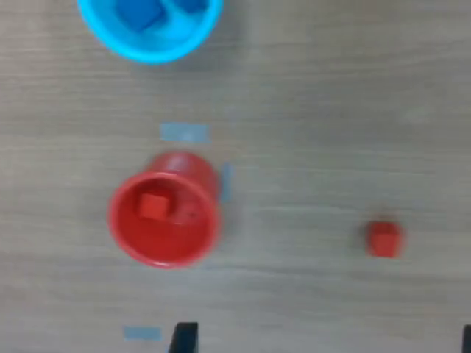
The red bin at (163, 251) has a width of 3.6 inches.
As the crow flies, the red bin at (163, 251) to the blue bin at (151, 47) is 7.0 inches.
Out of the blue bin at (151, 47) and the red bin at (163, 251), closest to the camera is the blue bin.
